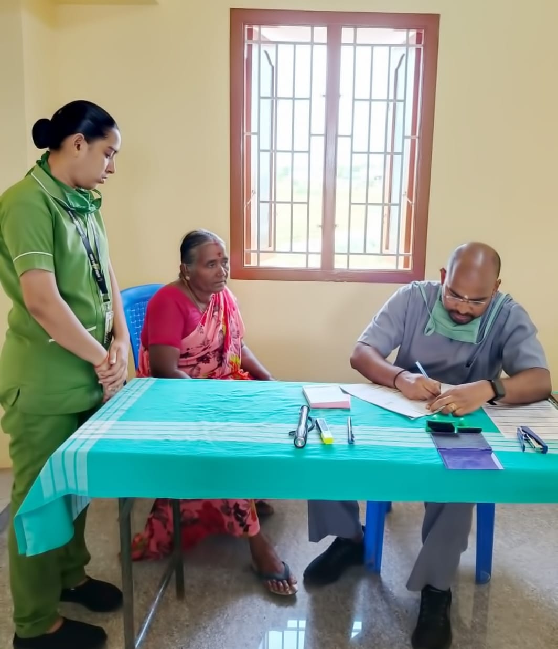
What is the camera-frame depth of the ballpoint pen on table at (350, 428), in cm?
136.0
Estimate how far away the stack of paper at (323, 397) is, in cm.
161.9
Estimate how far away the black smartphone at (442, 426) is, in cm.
140.3
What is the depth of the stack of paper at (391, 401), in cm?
163.8
